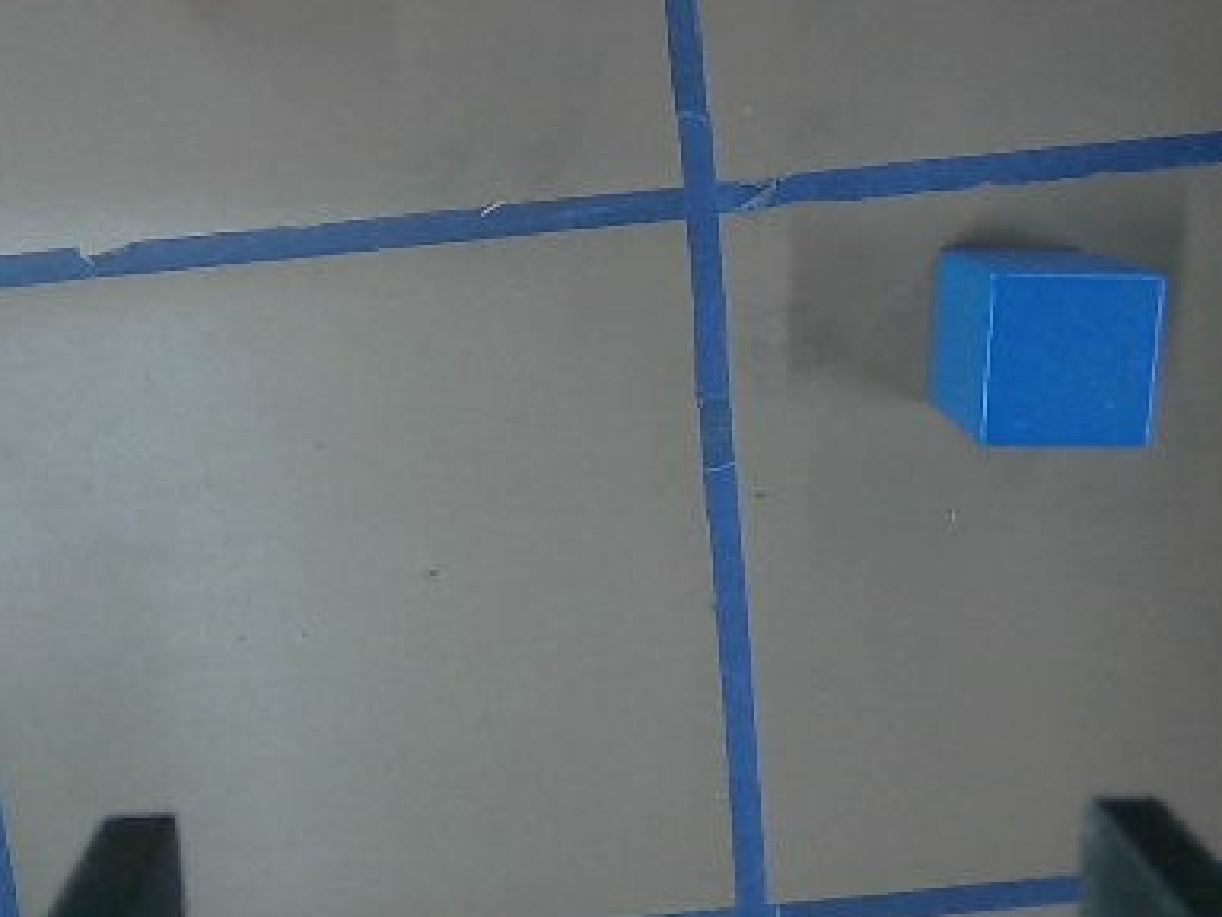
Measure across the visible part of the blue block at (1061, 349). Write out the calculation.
Actual size ≈ 6.4 cm
Edge pixels: (933, 344), (1159, 354)
Size in the image = √((1159 − 933)² + (354 − 344)²) = 226 px
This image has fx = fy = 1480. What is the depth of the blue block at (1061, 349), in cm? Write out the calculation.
Distance from the camera = focal length × actual size ÷ size in the image = 1480 × 6.4 ÷ 226 = 41.9 cm
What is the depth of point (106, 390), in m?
0.459
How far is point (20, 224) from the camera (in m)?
0.451
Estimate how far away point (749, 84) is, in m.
0.444
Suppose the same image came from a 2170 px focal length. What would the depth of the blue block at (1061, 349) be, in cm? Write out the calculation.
Distance from the camera = focal length × actual size ÷ size in the image = 2170 × 6.4 ÷ 226 = 61.5 cm
